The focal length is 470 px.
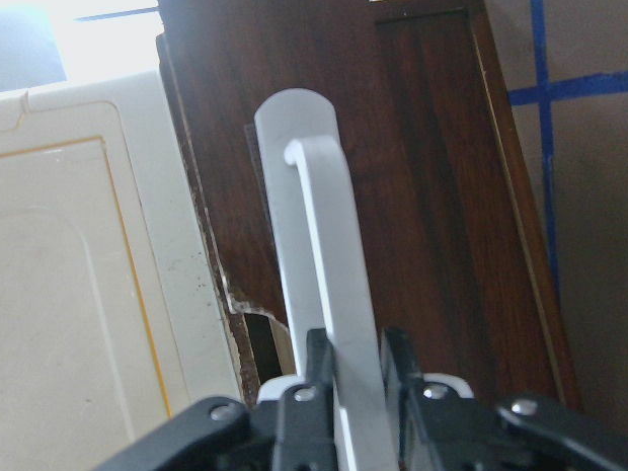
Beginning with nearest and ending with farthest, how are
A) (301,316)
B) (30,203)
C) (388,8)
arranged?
(301,316) → (30,203) → (388,8)

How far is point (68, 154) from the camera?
0.263 meters

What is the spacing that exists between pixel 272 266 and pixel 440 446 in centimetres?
9.9

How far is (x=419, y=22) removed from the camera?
0.951ft

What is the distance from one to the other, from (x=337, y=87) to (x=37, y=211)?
18.4 centimetres

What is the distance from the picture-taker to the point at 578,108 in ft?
0.813

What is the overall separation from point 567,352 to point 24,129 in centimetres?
34.8

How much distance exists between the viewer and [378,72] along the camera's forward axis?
17.8 centimetres

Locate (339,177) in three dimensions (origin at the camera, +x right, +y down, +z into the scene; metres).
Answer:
(0.008, -0.017, 0.141)

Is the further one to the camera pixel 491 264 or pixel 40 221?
pixel 491 264

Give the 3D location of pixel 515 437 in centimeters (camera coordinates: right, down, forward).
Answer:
(4.3, 4.3, 10.0)

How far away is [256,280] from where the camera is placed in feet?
0.564

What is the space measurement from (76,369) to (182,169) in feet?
0.406

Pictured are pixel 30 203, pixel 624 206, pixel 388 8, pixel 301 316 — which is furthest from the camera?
pixel 388 8

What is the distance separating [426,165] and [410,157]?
11 mm

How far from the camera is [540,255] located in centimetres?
29.8

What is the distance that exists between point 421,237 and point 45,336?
0.688ft

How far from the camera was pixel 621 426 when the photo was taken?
28.0cm

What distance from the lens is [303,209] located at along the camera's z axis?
0.156 meters

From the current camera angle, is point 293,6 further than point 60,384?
No

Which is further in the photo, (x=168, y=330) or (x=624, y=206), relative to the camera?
(x=168, y=330)

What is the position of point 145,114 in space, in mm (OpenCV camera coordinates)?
(-95, -68, 269)

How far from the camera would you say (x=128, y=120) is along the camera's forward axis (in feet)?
0.881
